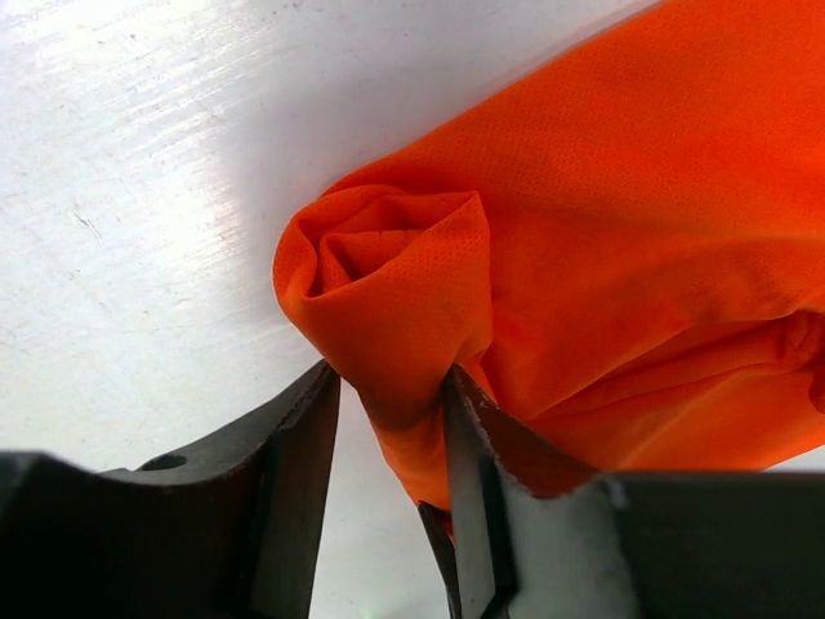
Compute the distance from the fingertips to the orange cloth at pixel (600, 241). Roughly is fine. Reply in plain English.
About 76 millimeters from the orange cloth at pixel (600, 241).
